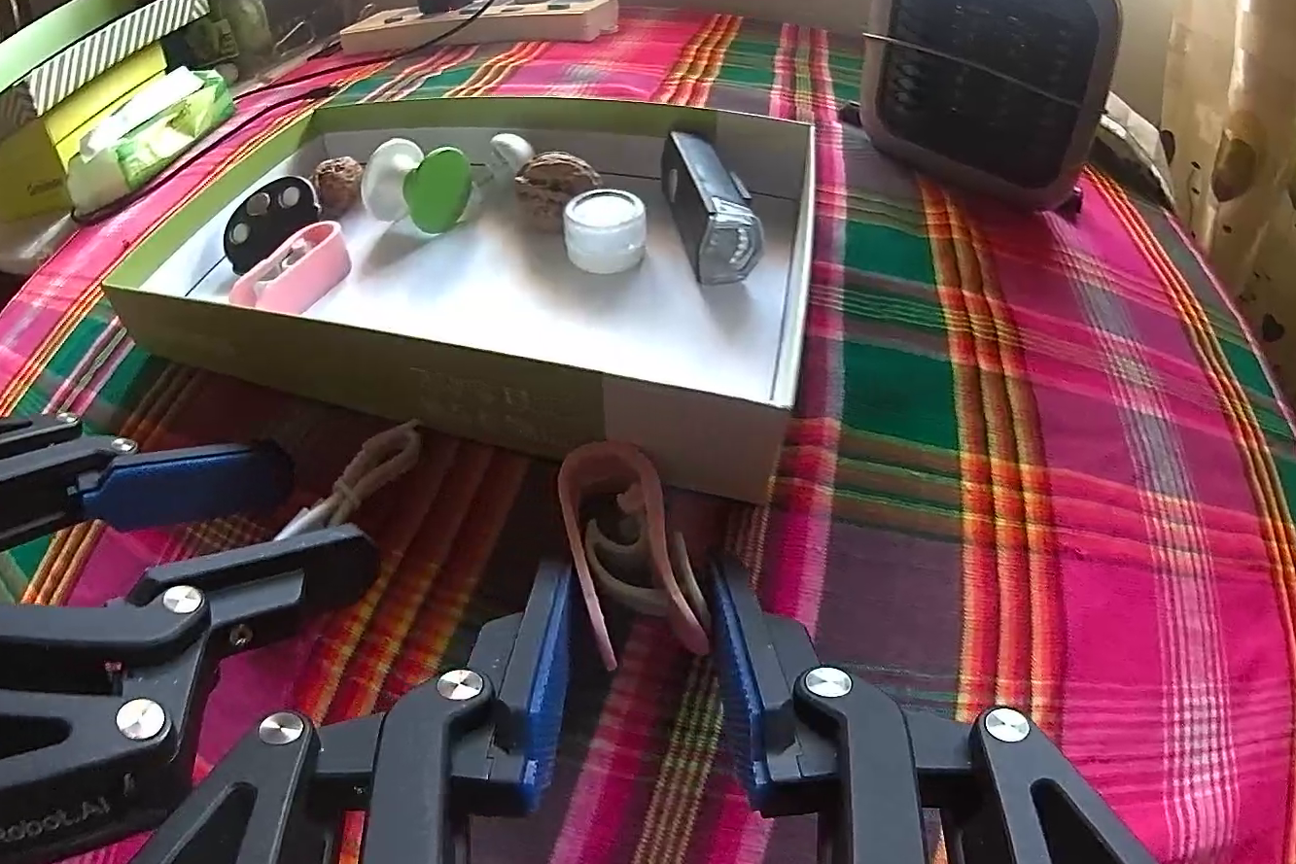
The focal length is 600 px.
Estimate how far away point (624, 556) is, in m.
0.12
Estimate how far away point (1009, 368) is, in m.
0.17
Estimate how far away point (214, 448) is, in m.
0.12
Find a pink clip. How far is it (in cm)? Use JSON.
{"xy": [312, 260], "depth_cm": 18.0}
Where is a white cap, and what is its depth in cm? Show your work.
Location: (604, 222)
Edge pixels: (564, 231), (646, 231)
Size in pixels = 646 - 564 = 82 px
Physical size ~ 2.6 cm
Depth = focal length * physical size / size in pixels = 600 * 2.6 / 82 = 19.0 cm
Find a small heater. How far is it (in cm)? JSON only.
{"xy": [993, 37], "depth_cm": 18.1}
